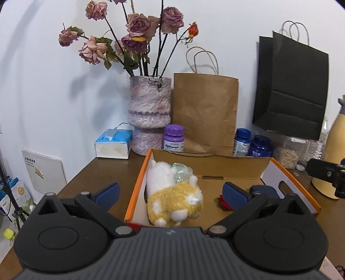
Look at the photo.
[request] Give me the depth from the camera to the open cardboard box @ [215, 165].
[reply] The distance between the lens and the open cardboard box @ [215, 165] is 38.4 cm.
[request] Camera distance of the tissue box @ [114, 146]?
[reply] Along the camera's viewing axis, the tissue box @ [114, 146] is 44.2 cm out.
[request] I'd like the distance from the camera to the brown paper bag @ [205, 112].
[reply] The brown paper bag @ [205, 112] sits 46.2 cm from the camera.
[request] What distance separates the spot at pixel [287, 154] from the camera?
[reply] From where the picture was taken, the spot at pixel [287, 154] is about 44.1 cm away.
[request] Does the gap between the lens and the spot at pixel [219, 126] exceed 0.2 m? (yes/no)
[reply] yes
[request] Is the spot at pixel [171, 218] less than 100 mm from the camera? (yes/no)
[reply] no
